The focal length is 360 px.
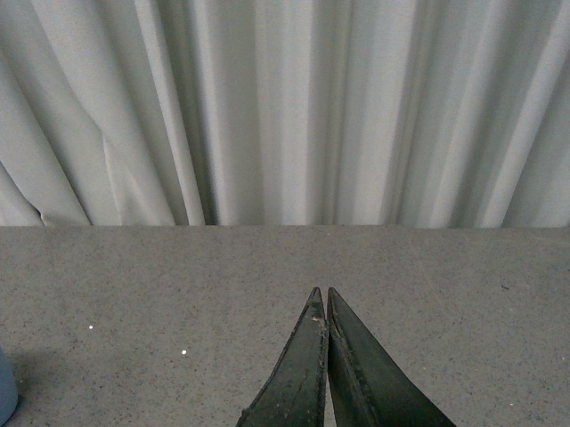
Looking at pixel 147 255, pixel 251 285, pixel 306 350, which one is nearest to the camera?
pixel 306 350

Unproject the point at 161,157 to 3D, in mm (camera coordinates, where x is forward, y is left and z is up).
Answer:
(601, 210, 102)

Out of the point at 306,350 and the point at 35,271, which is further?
the point at 35,271

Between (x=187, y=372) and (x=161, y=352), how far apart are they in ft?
0.144

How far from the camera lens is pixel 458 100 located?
0.531m

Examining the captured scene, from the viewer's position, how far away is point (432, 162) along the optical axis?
60.7 cm

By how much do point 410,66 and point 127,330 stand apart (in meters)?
0.518

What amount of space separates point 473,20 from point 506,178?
0.852 feet

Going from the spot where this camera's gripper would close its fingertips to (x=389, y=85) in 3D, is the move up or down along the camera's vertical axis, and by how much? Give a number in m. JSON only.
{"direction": "up", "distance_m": 0.213}

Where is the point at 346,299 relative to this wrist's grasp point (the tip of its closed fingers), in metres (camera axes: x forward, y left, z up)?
(0.380, -0.075, -0.088)

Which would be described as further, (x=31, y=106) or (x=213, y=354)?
(x=31, y=106)

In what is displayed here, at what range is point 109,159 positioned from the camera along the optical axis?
22.57 inches

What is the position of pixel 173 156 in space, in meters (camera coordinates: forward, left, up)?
(0.575, 0.182, 0.100)

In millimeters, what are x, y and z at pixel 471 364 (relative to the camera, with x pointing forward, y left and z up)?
(393, -208, -164)

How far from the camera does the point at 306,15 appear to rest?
18.05 inches

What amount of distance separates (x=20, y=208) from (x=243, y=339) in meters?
0.476

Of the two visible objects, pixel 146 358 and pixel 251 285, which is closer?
pixel 146 358

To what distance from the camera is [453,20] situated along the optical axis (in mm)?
501

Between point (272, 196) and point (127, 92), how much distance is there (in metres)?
0.294

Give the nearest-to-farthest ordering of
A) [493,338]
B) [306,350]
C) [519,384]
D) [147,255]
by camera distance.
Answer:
[306,350], [519,384], [493,338], [147,255]

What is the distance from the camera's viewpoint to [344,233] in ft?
2.025

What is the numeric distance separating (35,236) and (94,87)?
0.299 metres

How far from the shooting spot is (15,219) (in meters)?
0.626

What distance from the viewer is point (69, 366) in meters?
0.392

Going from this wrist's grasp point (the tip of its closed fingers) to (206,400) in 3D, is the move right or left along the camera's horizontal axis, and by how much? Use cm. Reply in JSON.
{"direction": "left", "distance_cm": 8.9}

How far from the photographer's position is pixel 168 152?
595 millimetres

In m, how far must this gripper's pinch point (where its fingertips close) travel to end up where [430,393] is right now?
0.341
